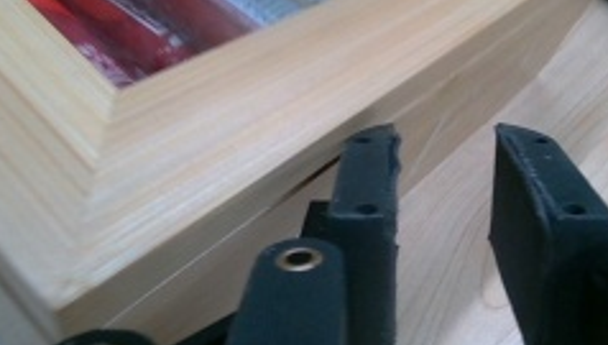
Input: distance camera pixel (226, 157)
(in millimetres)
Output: 83 mm
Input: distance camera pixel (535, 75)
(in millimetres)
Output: 246 mm
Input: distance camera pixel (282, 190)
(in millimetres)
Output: 81 mm
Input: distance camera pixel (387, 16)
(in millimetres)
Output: 110 mm
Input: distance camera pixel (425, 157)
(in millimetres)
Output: 176 mm
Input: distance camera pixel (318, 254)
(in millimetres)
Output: 69 mm
